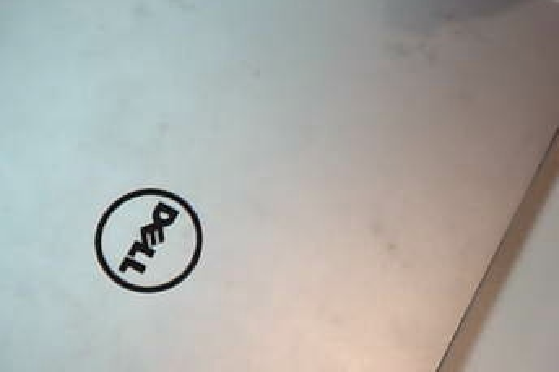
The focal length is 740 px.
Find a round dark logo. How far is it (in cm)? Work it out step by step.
Position in the image: (150, 231)
Endpoints: (95, 240), (202, 240)
Size in the image = 202 - 95 = 107 px
Physical size ≈ 4.0 cm
Depth = focal length × physical size / size in the image = 740 × 4.0 / 107 = 27.7 cm
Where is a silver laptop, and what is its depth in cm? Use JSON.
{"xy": [150, 267], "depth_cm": 27.1}
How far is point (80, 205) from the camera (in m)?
0.278
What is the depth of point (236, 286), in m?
0.268
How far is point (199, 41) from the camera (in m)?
0.292
